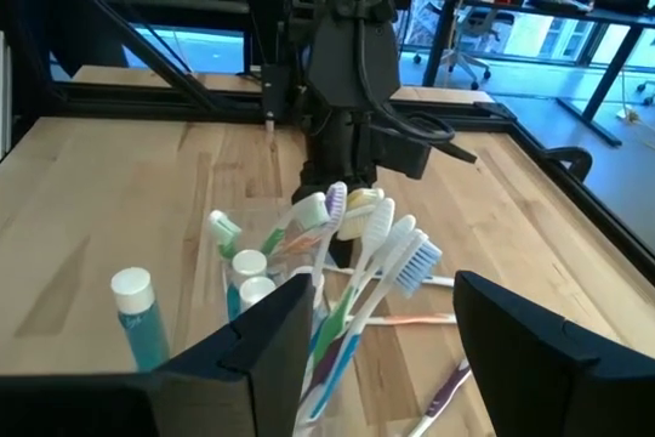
Operator: Suppose I mirror this picture across its horizontal axis. Would the white lid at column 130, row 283 then appear on the left or right?
Robot: Left.
Operator: Which vertical rule-of-thirds line is the white lid farther from: left or right?
Robot: Right.
